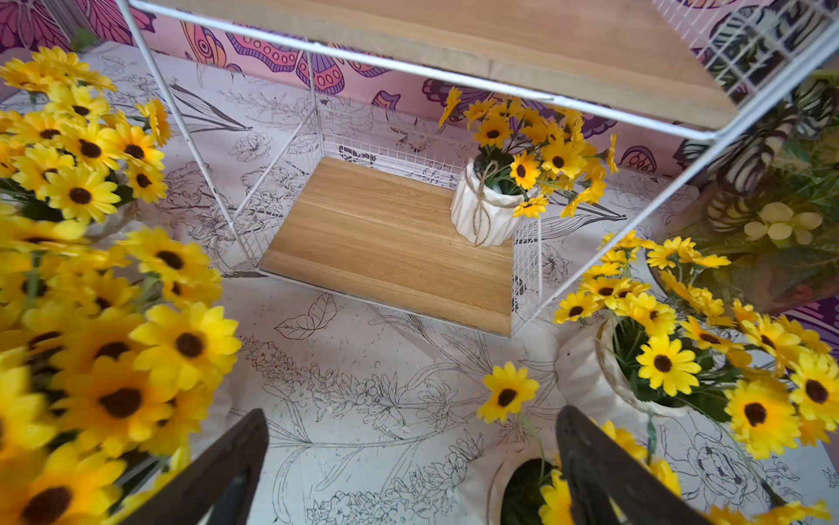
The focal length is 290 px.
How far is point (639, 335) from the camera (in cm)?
23.9
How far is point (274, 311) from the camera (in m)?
0.318
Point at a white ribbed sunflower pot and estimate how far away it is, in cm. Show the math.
Pixel: (487, 228)
Endpoints: (456, 189), (514, 231)
Apparent span = sqrt((514 - 456)**2 + (231 - 189)**2) = 72 px
True span ~ 8.7 cm
Distance = focal length * true span / apparent span = 290 * 8.7 / 72 = 35.0 cm
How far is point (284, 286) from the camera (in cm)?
33.6
